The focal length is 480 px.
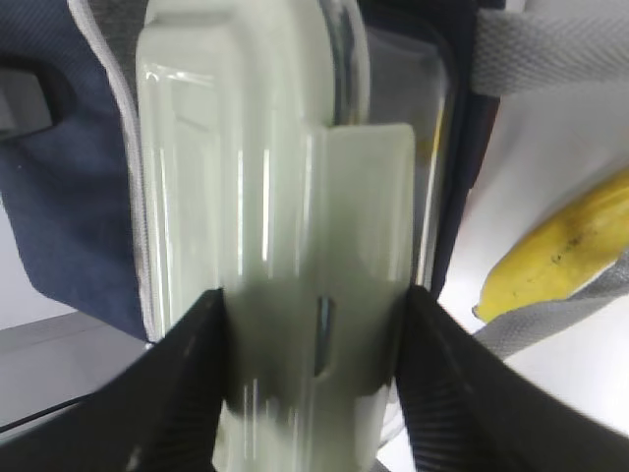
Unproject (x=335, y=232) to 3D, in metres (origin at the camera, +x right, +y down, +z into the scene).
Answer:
(0.003, 0.002, 0.083)

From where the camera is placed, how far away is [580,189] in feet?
0.829

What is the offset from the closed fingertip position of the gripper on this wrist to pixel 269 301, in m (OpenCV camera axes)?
(-0.008, -0.010, -0.029)

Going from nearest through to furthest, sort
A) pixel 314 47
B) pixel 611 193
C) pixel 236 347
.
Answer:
pixel 314 47 → pixel 236 347 → pixel 611 193

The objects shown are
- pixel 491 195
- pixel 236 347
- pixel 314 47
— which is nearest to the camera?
pixel 314 47

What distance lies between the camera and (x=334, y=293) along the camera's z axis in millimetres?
86

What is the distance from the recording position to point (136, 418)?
67 millimetres

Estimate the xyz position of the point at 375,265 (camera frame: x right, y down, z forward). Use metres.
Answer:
(0.011, 0.009, 0.088)

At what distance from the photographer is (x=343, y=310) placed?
88 mm

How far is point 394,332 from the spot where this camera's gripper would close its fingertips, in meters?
0.027

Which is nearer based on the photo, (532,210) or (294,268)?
(294,268)

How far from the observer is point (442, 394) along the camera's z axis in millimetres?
80

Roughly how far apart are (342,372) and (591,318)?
0.216m

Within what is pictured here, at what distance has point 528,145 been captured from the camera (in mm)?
270

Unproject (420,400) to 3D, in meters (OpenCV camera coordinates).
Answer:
(0.020, 0.035, 0.094)

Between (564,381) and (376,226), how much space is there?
0.240 metres

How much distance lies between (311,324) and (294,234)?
17mm

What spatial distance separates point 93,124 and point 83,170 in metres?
0.025

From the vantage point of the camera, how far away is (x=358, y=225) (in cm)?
8.4

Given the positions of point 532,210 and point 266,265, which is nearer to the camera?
point 266,265

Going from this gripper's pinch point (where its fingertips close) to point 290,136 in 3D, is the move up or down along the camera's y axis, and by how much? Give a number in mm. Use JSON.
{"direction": "up", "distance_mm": 39}

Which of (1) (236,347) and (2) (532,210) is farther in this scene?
(2) (532,210)

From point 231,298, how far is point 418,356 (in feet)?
0.135

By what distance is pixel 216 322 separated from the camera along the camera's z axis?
0.099 m

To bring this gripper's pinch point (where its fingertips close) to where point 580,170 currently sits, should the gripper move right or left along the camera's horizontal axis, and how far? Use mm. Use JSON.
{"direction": "right", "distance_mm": 138}

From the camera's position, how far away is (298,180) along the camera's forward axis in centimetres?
8.1

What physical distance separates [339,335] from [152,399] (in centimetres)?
3.4
